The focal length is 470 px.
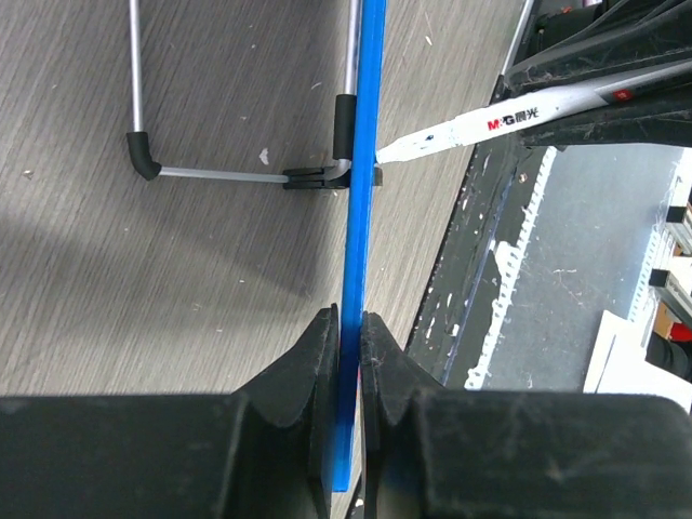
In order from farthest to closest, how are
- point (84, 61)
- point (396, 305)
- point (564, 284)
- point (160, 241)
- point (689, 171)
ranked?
point (689, 171) > point (564, 284) > point (396, 305) > point (160, 241) > point (84, 61)

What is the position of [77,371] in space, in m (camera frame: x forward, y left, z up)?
(0.254, 0.146, -0.061)

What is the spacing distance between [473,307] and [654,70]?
359 millimetres

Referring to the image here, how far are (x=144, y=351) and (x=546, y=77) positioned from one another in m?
0.25

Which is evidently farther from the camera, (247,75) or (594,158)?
(594,158)

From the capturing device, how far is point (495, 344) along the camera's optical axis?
49.9 cm

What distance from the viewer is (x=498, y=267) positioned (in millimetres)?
487

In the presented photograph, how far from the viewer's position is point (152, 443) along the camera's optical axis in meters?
0.03

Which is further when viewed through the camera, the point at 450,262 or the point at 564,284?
the point at 564,284

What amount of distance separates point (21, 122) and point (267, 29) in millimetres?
152

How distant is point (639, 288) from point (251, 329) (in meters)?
0.68

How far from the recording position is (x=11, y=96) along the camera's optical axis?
8.77 inches

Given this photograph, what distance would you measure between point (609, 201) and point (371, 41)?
62.2 centimetres

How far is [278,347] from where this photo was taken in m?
0.33

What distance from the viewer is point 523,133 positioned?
0.492 ft

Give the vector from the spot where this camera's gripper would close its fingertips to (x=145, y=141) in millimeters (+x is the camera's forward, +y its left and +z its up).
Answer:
(108, 110, 84)

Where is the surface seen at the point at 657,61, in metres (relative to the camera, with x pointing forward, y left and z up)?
(0.118, -0.081, 0.051)

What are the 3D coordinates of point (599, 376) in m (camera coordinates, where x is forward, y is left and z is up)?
(0.661, -0.365, -0.169)

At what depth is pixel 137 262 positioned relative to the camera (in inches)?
10.51

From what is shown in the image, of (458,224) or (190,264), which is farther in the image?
(458,224)

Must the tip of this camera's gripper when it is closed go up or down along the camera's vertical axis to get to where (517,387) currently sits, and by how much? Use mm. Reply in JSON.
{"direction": "down", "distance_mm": 130}

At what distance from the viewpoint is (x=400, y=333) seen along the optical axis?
409 millimetres

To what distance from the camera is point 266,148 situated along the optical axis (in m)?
0.31

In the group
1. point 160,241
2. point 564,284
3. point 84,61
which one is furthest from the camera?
point 564,284

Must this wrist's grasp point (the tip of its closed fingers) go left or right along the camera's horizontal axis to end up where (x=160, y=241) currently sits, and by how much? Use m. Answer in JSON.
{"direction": "left", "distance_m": 0.108}

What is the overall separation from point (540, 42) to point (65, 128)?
17.11 inches

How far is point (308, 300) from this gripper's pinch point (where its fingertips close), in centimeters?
19.7
